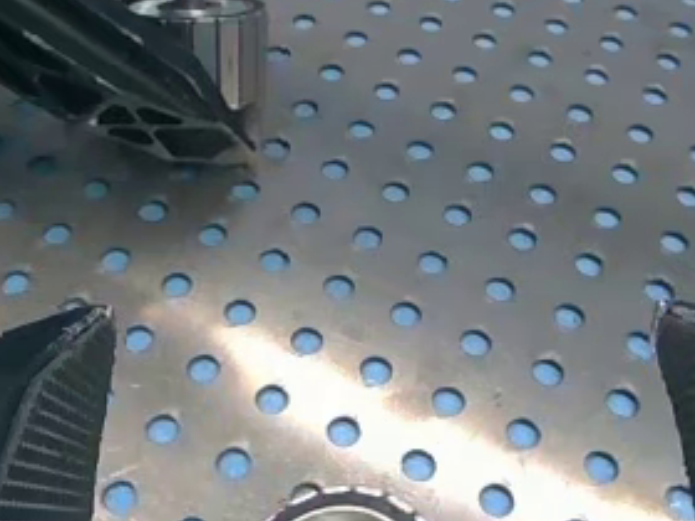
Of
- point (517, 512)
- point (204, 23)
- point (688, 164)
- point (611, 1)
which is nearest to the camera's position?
point (517, 512)

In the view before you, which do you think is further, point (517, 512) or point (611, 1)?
point (611, 1)

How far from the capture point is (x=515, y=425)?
0.199 meters

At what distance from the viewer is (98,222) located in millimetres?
219

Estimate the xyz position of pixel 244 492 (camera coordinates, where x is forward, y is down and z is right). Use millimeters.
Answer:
(185, 43, -20)

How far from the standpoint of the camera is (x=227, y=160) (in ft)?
0.760

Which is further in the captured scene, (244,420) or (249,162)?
(249,162)

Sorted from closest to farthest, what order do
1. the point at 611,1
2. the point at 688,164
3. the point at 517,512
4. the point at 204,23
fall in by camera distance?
the point at 517,512 → the point at 204,23 → the point at 688,164 → the point at 611,1

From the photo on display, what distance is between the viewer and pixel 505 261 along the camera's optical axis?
225 mm

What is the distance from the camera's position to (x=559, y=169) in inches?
9.64

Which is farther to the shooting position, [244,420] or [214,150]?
[214,150]

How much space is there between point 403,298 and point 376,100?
6.3 centimetres

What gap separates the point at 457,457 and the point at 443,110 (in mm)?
101

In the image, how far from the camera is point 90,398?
0.097 metres

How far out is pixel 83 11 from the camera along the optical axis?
189 mm

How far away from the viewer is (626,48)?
0.278 meters

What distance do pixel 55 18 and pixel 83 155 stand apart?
0.164 ft

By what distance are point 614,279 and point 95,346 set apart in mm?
153

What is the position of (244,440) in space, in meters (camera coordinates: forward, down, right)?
(0.191, 0.035, -0.020)

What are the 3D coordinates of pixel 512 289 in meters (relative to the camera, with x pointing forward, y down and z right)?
(0.221, 0.006, 0.036)

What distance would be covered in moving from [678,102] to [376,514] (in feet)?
0.511

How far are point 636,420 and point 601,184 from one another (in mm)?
65

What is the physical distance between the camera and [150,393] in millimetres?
195
